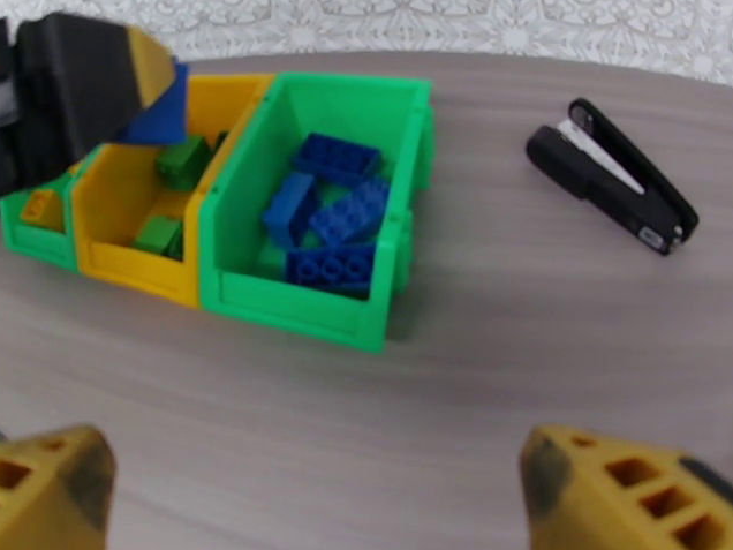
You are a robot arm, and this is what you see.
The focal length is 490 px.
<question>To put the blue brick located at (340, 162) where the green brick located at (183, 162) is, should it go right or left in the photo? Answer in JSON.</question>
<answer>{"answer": "left"}</answer>
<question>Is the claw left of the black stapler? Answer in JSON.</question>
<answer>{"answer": true}</answer>
